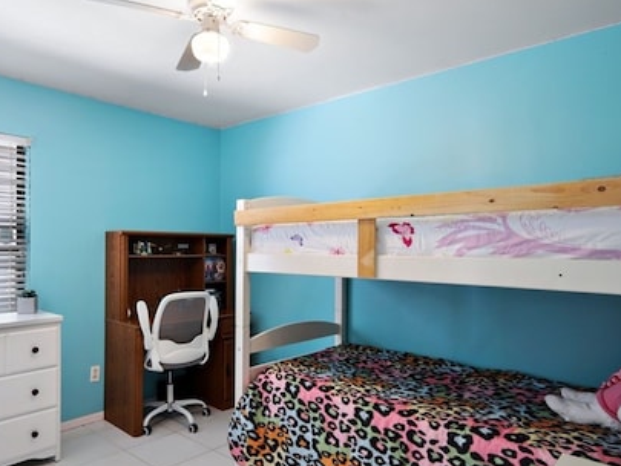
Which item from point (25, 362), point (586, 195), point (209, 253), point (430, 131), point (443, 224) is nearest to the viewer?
point (586, 195)

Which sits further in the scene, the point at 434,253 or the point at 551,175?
the point at 551,175

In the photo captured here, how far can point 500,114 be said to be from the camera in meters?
2.68

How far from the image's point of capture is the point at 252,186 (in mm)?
3800

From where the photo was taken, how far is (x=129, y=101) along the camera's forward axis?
3171mm

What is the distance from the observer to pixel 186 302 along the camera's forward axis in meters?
2.81

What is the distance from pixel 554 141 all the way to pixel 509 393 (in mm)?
1315

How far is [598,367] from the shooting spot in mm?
2364

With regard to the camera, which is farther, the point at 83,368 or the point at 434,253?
the point at 83,368

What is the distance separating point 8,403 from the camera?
2.20 m

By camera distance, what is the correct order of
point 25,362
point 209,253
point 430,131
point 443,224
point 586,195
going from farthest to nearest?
point 209,253 > point 430,131 > point 25,362 > point 443,224 > point 586,195

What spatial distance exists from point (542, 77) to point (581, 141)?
1.33ft

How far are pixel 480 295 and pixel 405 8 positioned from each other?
1.59 meters

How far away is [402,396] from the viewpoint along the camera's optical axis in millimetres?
2064

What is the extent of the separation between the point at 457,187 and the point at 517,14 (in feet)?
3.08

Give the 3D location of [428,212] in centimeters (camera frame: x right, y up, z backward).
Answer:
(44, 8, -180)

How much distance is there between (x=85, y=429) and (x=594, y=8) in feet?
12.4

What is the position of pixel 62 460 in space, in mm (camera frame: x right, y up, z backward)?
(-1488, -1364, -2402)

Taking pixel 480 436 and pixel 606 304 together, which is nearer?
pixel 480 436

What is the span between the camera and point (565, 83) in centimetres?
249

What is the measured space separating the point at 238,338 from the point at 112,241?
1342mm

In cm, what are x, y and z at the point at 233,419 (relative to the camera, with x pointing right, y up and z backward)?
(-44, -104, -237)

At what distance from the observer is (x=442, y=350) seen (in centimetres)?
280
